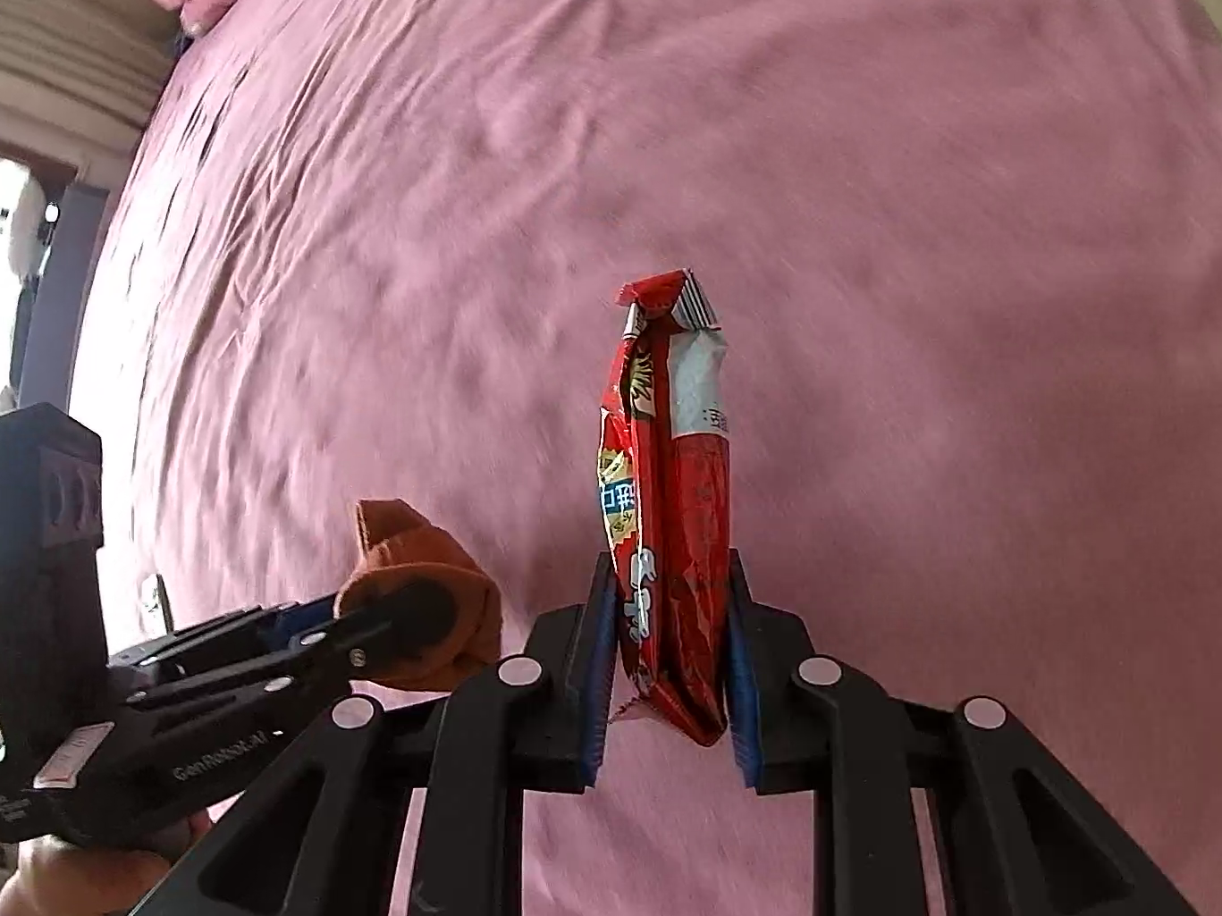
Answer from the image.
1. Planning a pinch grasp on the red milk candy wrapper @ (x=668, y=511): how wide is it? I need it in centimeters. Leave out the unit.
2.6
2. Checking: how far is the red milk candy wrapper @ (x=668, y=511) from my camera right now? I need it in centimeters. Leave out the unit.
10.3
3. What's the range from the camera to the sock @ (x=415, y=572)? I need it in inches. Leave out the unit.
5.6
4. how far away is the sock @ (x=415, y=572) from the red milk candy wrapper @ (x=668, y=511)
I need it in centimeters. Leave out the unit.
8.5
